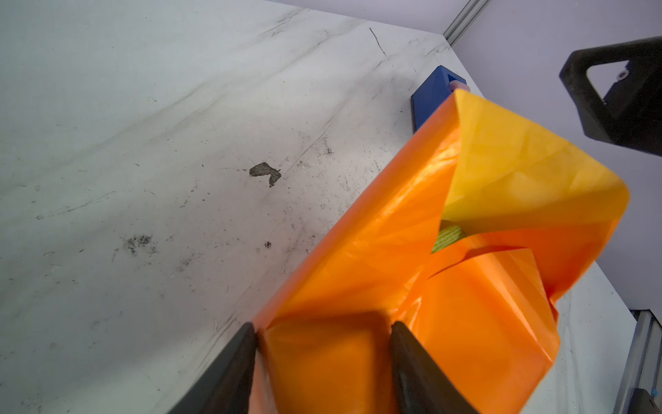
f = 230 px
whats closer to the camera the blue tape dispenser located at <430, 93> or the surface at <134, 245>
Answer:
surface at <134, 245>
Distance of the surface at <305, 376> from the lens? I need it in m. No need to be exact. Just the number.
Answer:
0.08
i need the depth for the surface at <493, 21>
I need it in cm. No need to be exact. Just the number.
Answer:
56
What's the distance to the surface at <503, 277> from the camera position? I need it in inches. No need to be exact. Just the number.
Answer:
4
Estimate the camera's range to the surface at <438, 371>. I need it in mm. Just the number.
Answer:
68
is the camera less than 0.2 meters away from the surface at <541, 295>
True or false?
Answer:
True
